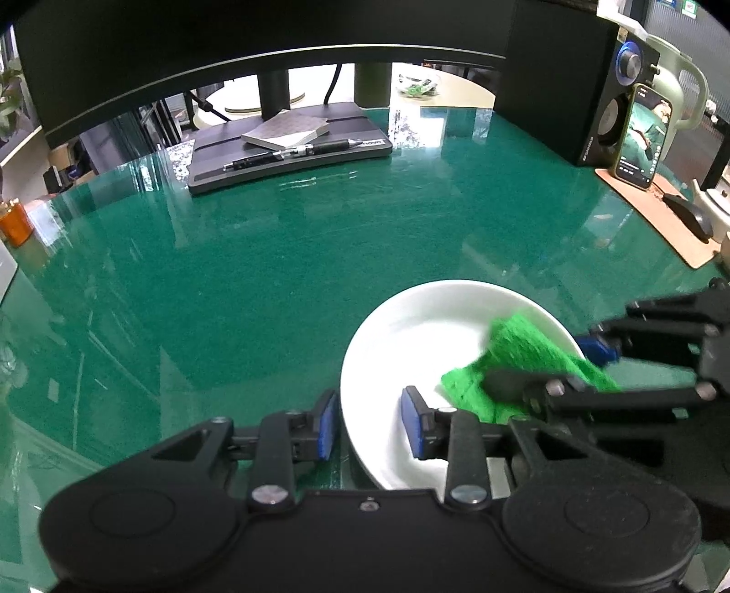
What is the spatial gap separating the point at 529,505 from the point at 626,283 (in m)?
0.293

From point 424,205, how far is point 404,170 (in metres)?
0.065

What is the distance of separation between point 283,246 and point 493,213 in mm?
191

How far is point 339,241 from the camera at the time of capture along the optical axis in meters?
0.260

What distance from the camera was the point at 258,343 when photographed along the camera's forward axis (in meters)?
0.204

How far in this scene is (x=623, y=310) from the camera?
0.228 m

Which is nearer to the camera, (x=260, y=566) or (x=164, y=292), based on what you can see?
(x=260, y=566)

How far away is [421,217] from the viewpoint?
28.2 centimetres

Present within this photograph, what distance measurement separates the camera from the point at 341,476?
151mm

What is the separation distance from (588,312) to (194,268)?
0.312m

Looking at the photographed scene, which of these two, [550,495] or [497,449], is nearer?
[550,495]

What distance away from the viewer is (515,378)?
142 mm

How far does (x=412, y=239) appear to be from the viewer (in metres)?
0.263

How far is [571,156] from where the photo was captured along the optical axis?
382 mm

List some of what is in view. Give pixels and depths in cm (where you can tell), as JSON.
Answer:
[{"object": "mouse", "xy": [693, 219]}, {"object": "phone", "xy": [641, 136]}, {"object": "cloth", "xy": [524, 356], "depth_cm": 14.5}, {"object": "dark tray", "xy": [255, 176], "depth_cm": 31.1}, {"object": "speaker", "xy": [607, 91], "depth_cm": 28.8}, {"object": "white bowl", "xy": [429, 329], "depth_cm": 16.8}]

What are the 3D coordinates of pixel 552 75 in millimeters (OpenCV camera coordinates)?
(261, -346, 343)

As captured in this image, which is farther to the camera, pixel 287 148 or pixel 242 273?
pixel 287 148

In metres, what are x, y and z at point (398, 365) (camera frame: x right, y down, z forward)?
(0.013, 0.023, 0.158)
